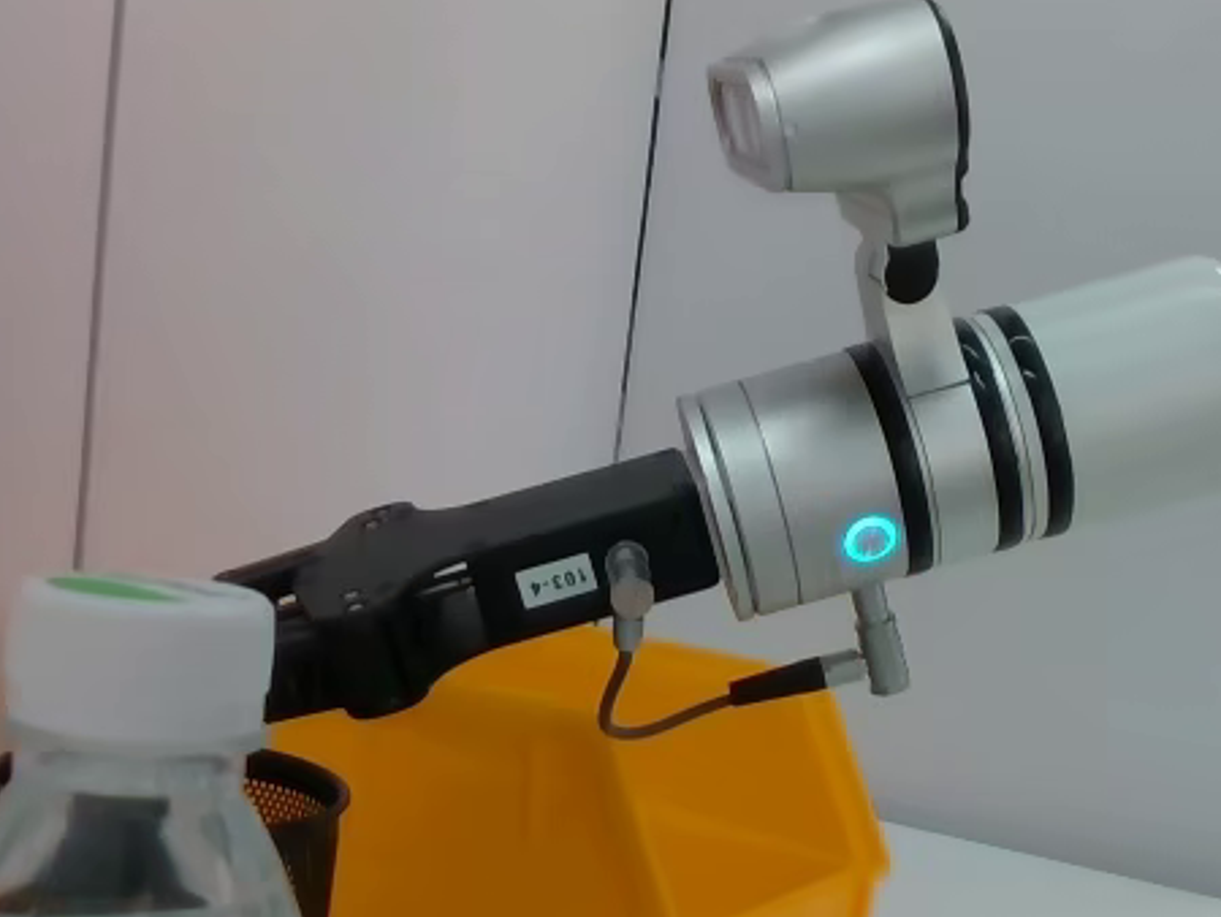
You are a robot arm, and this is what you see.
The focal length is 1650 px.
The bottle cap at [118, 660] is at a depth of 0.201 m.
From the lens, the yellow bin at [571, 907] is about 0.478 m away.
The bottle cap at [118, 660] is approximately 0.021 m in width.
